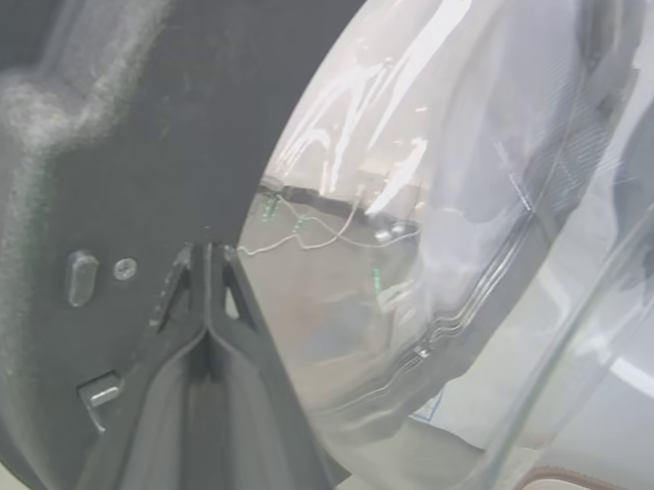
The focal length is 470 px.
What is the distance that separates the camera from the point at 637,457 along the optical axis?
588mm

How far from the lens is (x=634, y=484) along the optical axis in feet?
1.989

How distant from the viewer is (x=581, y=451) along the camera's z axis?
613 millimetres

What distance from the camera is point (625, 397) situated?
55.9 centimetres

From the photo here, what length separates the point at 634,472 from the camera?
23.59 inches

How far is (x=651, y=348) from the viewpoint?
1.779ft
